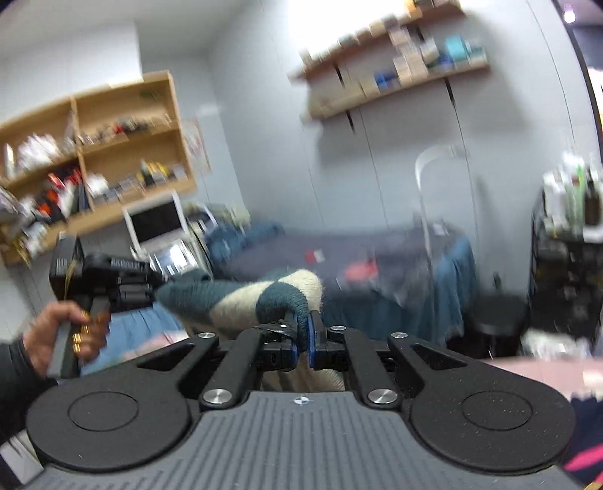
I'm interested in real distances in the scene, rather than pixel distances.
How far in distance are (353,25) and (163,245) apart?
5.522ft

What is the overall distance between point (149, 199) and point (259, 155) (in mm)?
1121

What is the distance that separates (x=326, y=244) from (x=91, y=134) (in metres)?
1.76

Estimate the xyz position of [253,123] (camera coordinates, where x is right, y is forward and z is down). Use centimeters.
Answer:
(-44.2, 219.3, -106.6)

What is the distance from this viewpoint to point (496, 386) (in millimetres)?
51

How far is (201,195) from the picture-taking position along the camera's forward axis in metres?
2.45

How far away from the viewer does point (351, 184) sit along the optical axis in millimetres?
1727

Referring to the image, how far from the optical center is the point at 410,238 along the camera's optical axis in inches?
46.46

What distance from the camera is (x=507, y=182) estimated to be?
1.02m

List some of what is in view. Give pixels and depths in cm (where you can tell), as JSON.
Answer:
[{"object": "monitor", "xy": [154, 222], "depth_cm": 142.4}, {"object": "garment", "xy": [248, 297]}, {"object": "cluttered rack", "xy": [571, 237]}]

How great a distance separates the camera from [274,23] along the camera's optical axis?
1599mm

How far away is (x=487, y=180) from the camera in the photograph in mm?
1094

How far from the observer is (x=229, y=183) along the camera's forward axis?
8.630 ft

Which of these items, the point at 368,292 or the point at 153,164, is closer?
the point at 368,292

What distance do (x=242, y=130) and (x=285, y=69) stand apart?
0.79 m

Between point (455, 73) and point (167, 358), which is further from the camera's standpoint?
point (455, 73)

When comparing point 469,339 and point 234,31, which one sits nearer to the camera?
point 469,339

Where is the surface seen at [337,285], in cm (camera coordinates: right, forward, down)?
(13.1, 113.2, 14.8)
